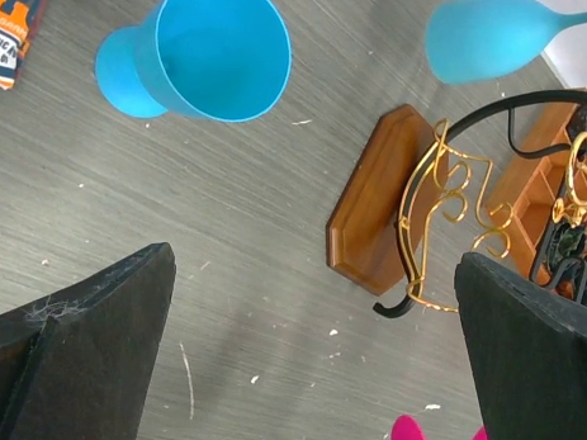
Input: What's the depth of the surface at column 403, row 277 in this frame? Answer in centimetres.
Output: The depth is 62.9 centimetres.
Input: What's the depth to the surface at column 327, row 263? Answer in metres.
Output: Around 0.553 metres.
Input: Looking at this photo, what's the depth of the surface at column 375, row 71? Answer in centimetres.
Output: Looks like 55.7 centimetres.
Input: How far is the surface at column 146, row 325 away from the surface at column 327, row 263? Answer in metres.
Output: It's about 0.430 metres.
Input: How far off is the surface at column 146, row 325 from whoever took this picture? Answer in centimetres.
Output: About 13.1 centimetres.
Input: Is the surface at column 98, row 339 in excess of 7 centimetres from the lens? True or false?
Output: True.
